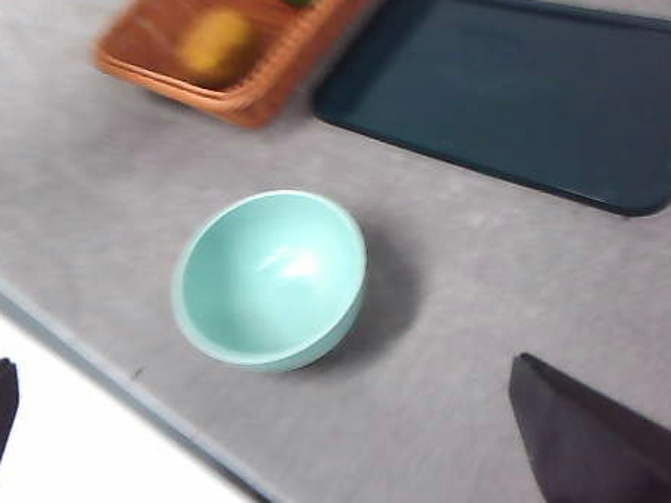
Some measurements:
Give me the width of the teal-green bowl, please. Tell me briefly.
4.6 inches
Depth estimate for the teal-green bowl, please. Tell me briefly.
17.6 inches, roughly.
